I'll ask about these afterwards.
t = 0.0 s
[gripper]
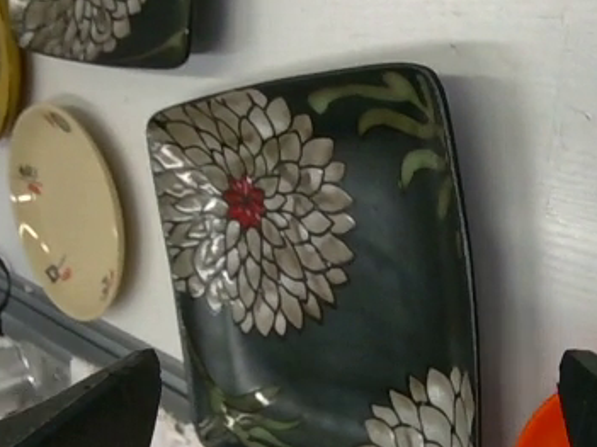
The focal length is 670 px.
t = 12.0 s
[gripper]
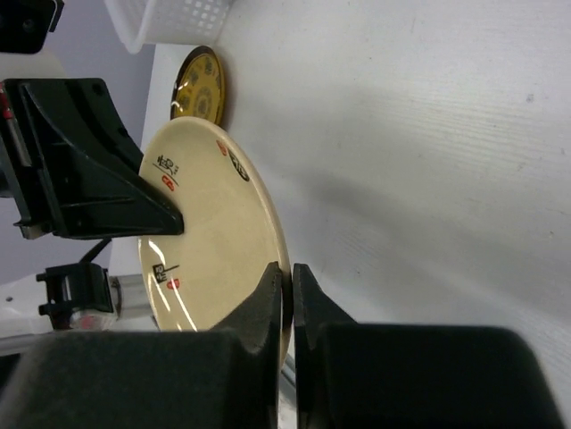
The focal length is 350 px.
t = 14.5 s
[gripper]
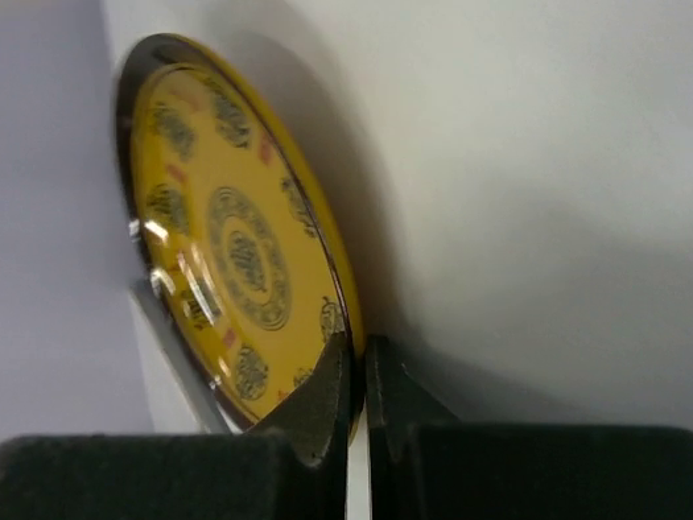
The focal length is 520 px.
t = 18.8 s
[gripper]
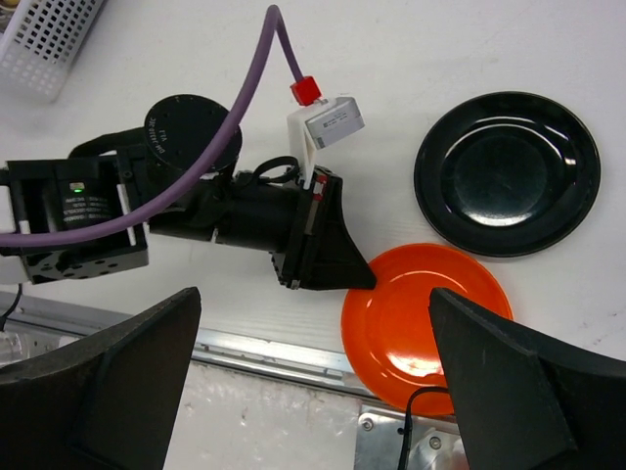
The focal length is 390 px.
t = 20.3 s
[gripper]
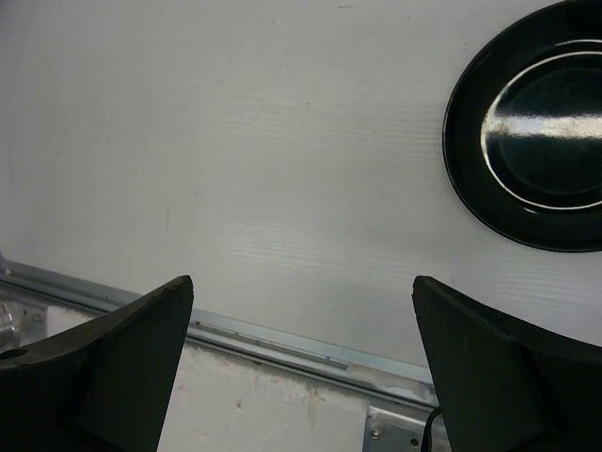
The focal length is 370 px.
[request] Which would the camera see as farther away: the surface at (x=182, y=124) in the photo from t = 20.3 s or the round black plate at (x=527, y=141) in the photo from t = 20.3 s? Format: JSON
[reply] {"value": "surface at (x=182, y=124) in the photo from t = 20.3 s"}
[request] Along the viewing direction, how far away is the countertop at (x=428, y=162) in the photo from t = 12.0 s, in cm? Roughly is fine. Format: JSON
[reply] {"value_cm": 24}
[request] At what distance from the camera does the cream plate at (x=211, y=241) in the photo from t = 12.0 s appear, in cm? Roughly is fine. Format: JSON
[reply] {"value_cm": 21}
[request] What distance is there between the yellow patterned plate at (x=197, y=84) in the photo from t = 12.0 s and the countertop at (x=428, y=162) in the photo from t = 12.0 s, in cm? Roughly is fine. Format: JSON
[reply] {"value_cm": 37}
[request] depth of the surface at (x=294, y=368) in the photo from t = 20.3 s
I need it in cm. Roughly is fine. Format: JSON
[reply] {"value_cm": 33}
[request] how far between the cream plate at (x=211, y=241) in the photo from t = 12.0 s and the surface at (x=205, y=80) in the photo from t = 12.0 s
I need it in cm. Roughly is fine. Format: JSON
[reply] {"value_cm": 34}
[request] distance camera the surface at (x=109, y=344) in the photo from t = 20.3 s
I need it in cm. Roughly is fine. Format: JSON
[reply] {"value_cm": 9}
